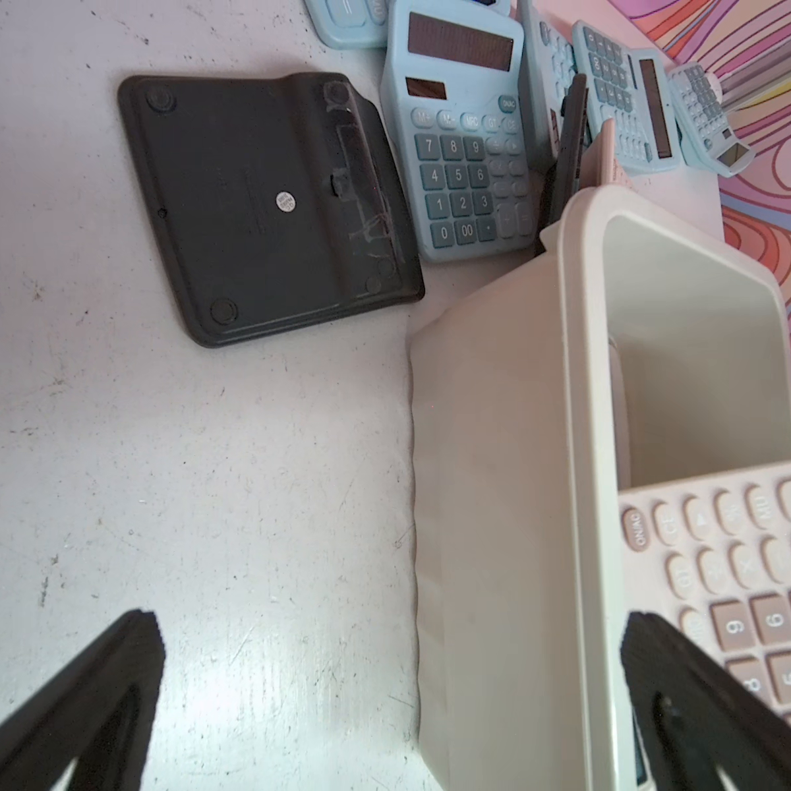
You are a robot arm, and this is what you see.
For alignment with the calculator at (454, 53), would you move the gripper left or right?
right
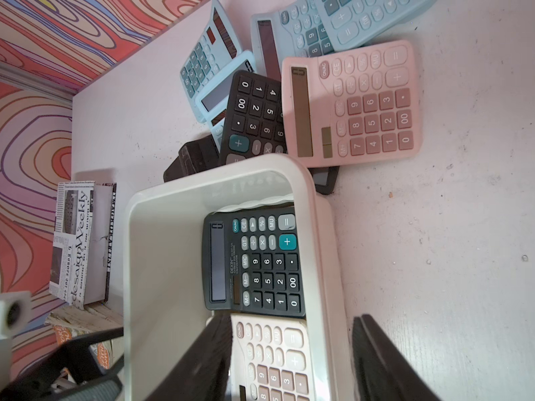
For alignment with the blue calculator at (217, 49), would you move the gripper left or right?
left
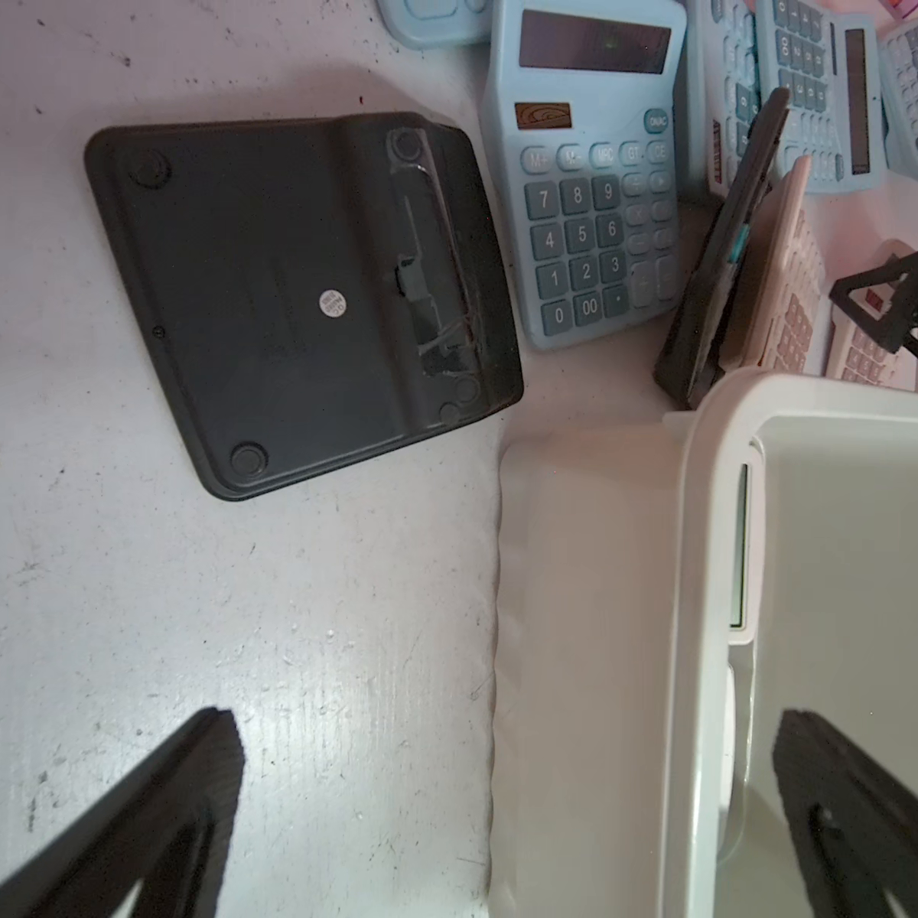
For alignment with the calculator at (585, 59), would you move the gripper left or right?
right
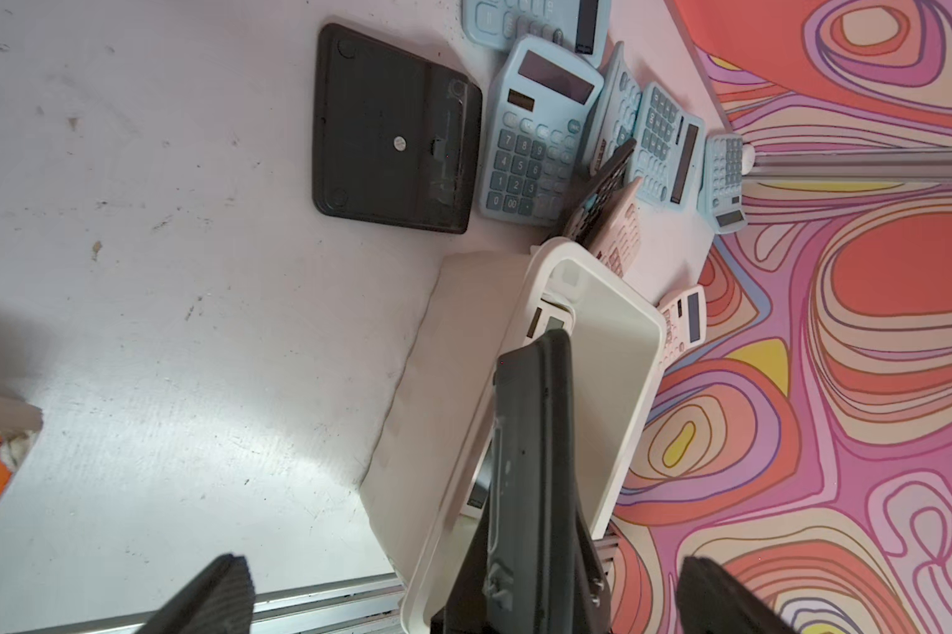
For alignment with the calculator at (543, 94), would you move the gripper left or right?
right
